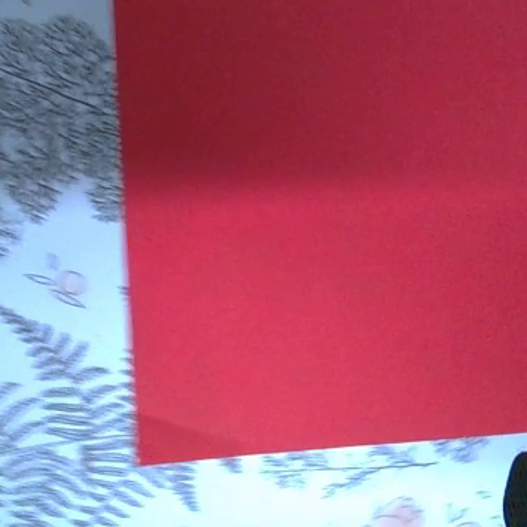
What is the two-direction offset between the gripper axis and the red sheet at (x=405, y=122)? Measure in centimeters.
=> right: 5.7 and up: 3.4
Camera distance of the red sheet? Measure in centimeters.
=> 18.2
